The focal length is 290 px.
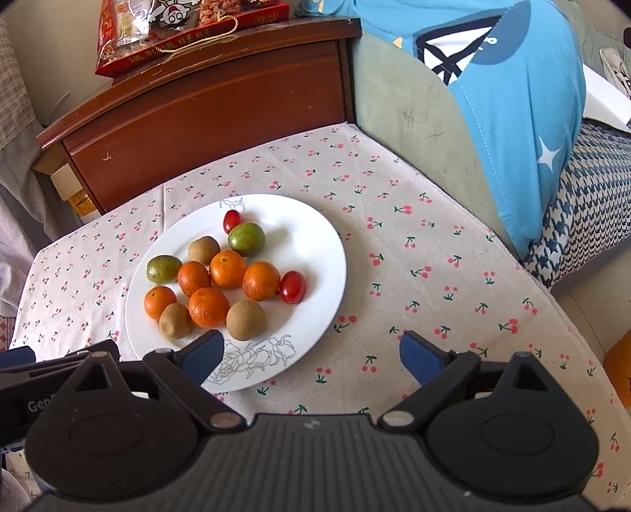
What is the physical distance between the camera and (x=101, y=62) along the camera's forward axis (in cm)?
36.4

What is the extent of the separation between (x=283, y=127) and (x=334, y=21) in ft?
0.593

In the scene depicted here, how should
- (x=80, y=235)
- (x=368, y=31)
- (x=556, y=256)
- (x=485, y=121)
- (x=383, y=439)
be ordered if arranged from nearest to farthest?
(x=383, y=439) → (x=485, y=121) → (x=556, y=256) → (x=368, y=31) → (x=80, y=235)

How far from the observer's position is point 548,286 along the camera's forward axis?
0.845ft

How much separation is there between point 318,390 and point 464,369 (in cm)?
12.9

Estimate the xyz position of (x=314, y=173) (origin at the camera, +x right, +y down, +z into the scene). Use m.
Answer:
(0.003, -0.108, 0.339)

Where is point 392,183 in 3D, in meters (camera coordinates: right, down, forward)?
(0.090, -0.091, 0.309)

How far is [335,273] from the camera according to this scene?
0.227m

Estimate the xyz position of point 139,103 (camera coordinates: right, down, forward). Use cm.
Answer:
(-23.2, -21.8, 30.4)

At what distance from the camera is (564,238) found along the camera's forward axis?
8.86 inches

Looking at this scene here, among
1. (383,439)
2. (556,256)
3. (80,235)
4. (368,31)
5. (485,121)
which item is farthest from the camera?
(80,235)

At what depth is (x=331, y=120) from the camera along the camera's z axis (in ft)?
1.371

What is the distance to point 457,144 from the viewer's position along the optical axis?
9.00 inches

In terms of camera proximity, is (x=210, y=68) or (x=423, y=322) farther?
(x=210, y=68)

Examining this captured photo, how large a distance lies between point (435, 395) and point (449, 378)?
1.0 cm

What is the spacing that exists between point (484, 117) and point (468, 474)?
0.234 m

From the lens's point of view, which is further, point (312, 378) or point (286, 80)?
point (286, 80)

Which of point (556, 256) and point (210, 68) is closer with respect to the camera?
point (556, 256)

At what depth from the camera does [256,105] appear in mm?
368

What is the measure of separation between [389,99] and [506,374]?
1.128 ft

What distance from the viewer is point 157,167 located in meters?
0.384

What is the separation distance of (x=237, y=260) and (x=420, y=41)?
26.5cm

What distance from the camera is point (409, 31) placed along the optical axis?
20.7 centimetres
